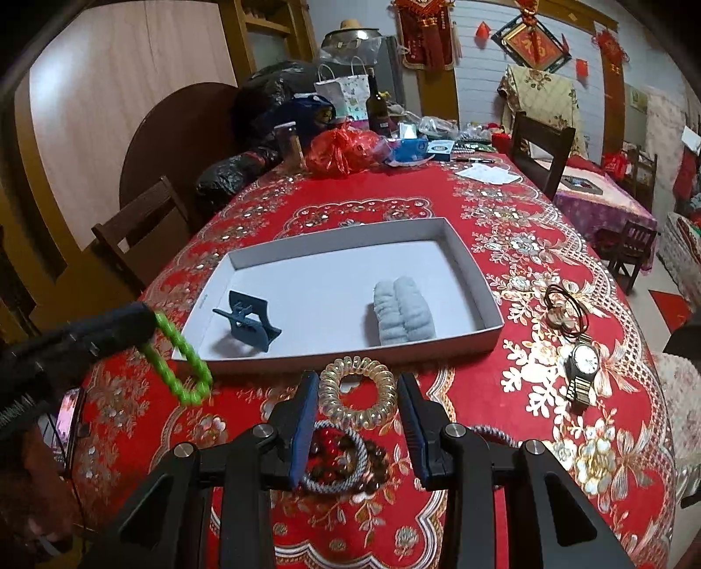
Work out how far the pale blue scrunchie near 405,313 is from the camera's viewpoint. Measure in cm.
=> 23.1
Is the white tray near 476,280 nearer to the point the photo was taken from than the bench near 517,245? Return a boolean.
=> true
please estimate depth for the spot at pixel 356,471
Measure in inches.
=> 6.5
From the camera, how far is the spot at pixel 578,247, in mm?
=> 316
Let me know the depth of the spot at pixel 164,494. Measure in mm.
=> 48
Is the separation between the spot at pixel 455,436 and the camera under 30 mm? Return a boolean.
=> false
